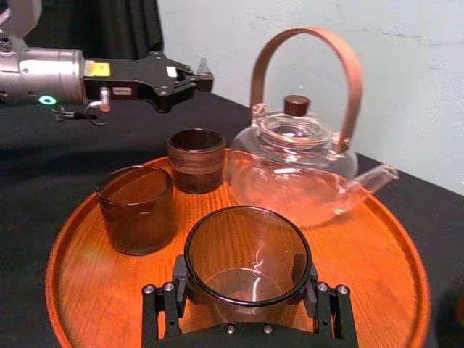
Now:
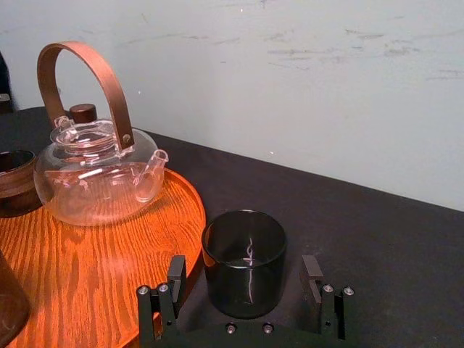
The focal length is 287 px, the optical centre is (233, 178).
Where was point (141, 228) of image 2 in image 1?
[329, 241]
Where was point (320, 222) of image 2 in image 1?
out of view
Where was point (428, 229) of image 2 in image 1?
out of view
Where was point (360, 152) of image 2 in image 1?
out of view
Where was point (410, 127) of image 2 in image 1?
out of view
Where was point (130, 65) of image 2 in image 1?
[301, 58]
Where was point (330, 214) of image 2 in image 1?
out of view
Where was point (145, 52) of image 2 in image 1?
[325, 46]
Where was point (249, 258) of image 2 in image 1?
out of view
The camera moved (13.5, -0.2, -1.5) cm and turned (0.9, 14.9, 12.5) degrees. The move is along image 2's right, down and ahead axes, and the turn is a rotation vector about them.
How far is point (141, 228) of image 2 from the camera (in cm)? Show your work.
In image 1: (329, 241)
Lens distortion: small
Without the rotation = (329, 241) rotated by (-0.9, -14.9, -12.5) degrees = (263, 229)
Disparity in x = 263 − 141 = 122 px
Pixels from centre = 263 − 233 = 30 px
Depth = (focal length × move right − pixels from centre × move ahead) ÷ disparity = (287 × 13.5 − 30 × (-1.5)) ÷ 122 = (3874.5 − (-45)) ÷ 122 = 3919.5 ÷ 122 = 32.1 cm
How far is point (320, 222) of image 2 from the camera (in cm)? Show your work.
In image 1: out of view, so can't triangulate
Depth by eye ≈ 32.3 cm
